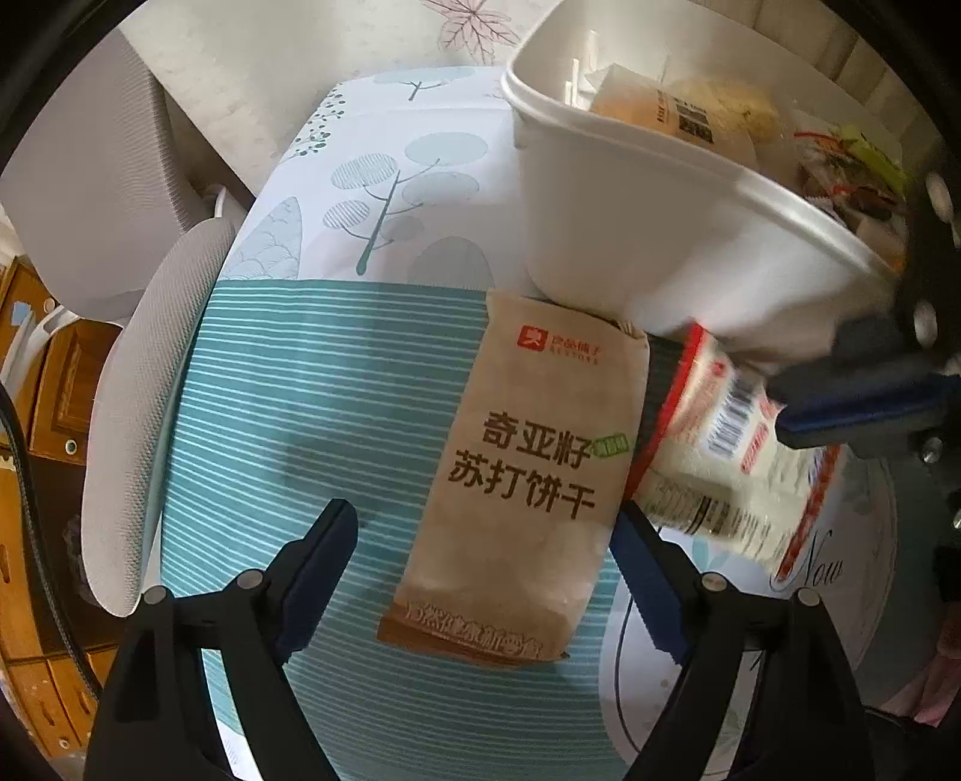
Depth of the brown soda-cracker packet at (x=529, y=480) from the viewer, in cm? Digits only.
10.8
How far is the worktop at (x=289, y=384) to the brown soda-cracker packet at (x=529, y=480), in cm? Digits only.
9.1
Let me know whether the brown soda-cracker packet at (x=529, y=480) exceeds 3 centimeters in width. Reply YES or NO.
YES
